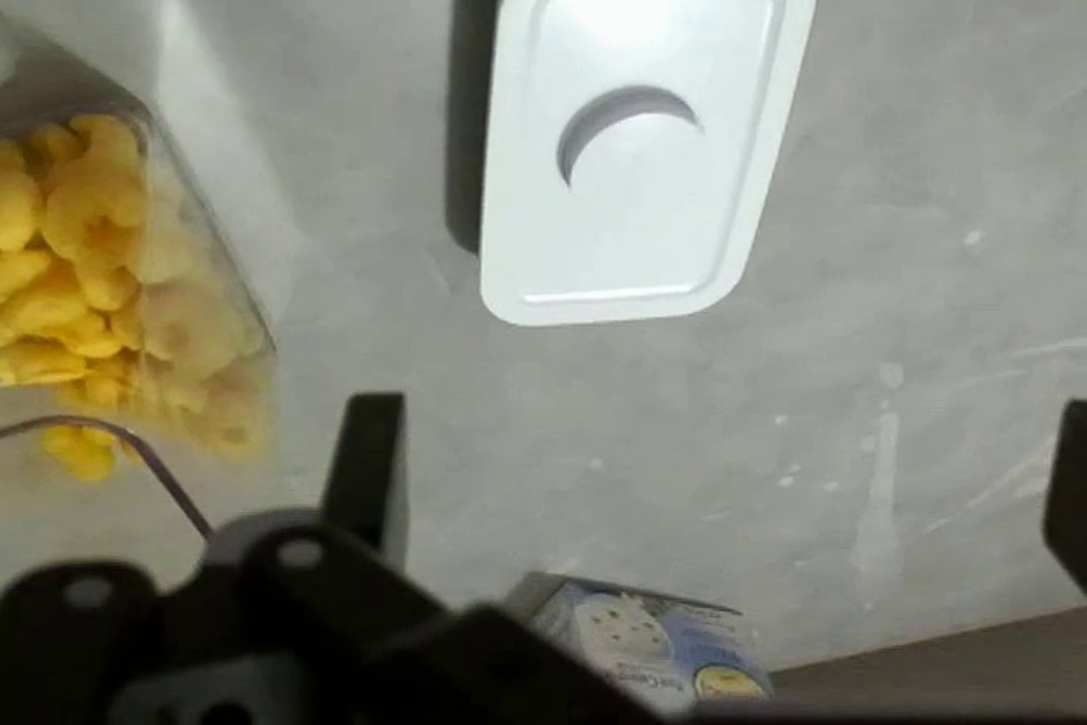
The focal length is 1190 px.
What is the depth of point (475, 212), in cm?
46.7
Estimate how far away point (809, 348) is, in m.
0.558
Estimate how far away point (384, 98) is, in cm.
42.2
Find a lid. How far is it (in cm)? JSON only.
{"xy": [655, 18], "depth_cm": 38.2}
